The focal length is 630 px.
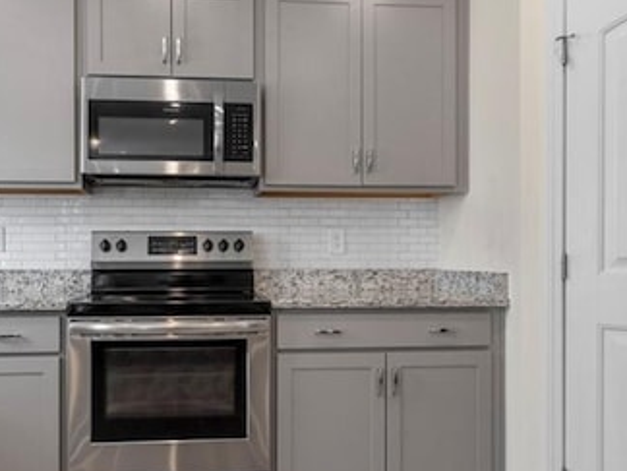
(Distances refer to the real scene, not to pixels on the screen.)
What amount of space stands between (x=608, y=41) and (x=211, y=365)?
1.98 metres

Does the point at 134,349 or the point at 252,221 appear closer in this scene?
the point at 134,349

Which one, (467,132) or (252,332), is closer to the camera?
(252,332)

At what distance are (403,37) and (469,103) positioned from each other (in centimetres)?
45

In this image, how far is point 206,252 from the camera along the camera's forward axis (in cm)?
311

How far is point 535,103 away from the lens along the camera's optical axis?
267cm

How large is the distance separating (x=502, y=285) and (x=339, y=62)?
1.25 meters

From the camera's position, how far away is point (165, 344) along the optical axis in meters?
2.55

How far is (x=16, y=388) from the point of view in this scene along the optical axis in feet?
8.04

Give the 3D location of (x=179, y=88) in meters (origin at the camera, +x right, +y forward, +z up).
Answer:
(-0.61, 2.80, 0.66)

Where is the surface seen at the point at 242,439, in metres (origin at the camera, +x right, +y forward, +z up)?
(-0.30, 2.61, -0.84)

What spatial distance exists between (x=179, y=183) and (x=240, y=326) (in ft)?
2.71

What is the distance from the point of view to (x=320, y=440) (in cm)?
272

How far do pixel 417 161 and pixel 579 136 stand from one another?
2.49ft

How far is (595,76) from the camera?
2535mm

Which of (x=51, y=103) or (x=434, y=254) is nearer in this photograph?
(x=51, y=103)

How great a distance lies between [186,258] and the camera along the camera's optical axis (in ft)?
10.1

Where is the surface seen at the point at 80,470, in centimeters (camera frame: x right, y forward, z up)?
(-93, 246, -93)

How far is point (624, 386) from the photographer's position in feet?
8.27

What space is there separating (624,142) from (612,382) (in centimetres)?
90

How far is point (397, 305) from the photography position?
277cm
